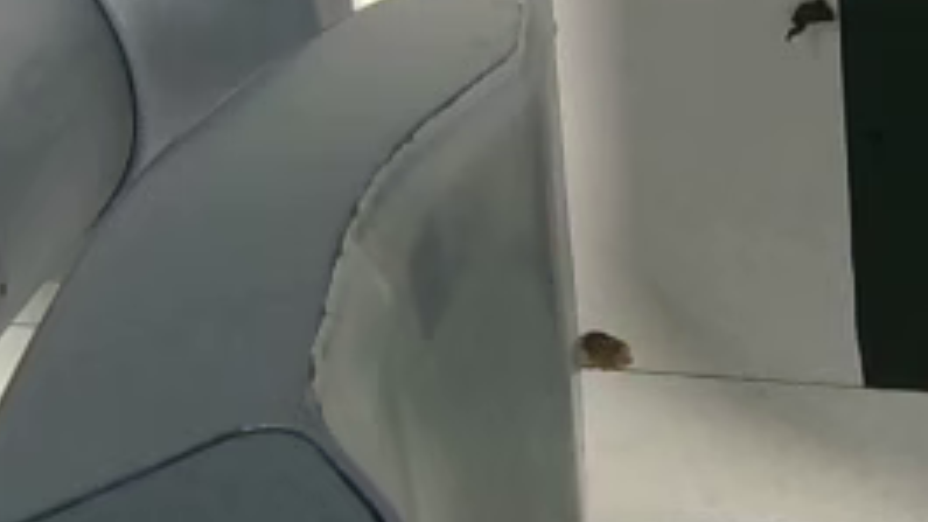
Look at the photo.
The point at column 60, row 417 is 10 centimeters above the table.
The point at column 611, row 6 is 0 centimeters above the table.
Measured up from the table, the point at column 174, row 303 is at 9 centimeters.
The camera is 15 centimeters above the table.
